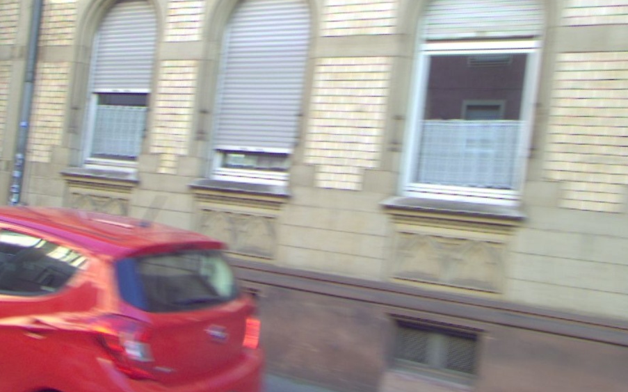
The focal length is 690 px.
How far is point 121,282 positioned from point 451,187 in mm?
3813

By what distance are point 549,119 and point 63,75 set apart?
19.2 feet

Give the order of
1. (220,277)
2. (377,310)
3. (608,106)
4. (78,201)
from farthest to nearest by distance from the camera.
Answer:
(78,201) → (377,310) → (608,106) → (220,277)

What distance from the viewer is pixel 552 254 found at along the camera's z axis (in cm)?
589

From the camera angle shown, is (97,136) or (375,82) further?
(97,136)

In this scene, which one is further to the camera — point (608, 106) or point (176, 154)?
point (176, 154)

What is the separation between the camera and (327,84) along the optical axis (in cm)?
693

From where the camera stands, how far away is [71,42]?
8.58m

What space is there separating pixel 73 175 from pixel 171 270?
194 inches

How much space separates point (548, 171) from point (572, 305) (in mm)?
1083

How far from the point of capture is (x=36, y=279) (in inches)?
168

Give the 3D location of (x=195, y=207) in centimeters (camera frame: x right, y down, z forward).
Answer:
(-132, 13, 748)

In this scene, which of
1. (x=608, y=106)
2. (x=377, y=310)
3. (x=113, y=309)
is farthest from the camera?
(x=377, y=310)

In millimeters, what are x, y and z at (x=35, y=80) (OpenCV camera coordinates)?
(-3639, -1452, 8734)

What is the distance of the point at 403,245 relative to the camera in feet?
21.3

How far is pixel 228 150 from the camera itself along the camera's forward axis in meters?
7.63

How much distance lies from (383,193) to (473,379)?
1808 millimetres

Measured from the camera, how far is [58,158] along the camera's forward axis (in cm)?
850

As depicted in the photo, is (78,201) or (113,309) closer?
(113,309)

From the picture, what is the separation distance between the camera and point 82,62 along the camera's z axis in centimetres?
852

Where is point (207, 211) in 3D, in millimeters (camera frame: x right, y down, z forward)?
(-1172, 163, 7412)

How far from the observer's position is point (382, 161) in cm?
659

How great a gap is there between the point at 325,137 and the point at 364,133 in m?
0.40
